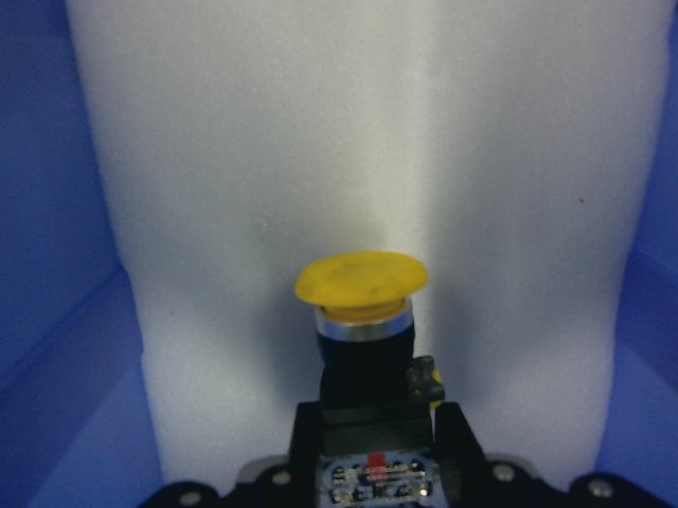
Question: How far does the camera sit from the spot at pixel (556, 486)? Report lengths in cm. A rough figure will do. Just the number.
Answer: 21

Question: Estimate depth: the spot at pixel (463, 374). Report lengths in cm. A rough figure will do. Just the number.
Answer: 19

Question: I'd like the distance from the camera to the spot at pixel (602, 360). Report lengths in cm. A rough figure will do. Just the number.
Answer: 19

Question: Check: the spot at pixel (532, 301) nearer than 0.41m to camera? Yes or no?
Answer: yes

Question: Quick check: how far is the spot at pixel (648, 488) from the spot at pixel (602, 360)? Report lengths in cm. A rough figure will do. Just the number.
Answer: 5

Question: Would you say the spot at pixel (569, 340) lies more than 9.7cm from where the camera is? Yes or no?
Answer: yes

